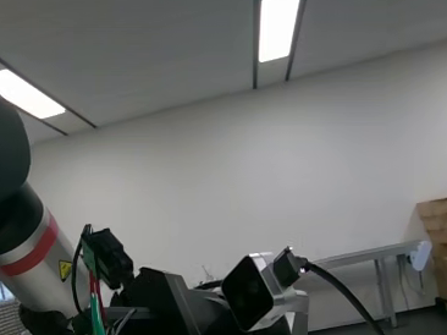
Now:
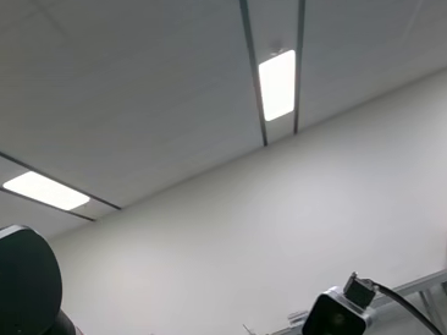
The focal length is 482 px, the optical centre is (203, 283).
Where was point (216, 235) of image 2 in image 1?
[190, 171]
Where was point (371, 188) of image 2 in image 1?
[350, 151]
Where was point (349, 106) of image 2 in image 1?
[345, 63]
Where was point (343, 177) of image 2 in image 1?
[325, 135]
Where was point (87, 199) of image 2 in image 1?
[62, 111]
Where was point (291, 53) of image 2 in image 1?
out of view
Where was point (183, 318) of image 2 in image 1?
[144, 249]
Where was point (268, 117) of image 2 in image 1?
[261, 59]
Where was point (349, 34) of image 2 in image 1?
out of view
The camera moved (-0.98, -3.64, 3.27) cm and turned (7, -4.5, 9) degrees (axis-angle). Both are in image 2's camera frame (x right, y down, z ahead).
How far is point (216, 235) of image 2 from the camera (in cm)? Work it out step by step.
Same point in image 1: (190, 171)
Lens distortion: small
With the camera's turn undone = (190, 171) rotated by (-7, 4.5, -9) degrees = (215, 232)
Disparity in y = 232 − 235 = -3 px, too small to triangulate
Estimated depth ≈ 505.6 cm
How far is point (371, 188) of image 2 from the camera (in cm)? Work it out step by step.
Same point in image 1: (350, 151)
Lens distortion: small
With the camera's turn undone = (350, 151) rotated by (-7, 4.5, -9) degrees = (369, 186)
Disparity in x = 369 − 371 = -2 px, too small to triangulate
Estimated depth ≈ 469.5 cm
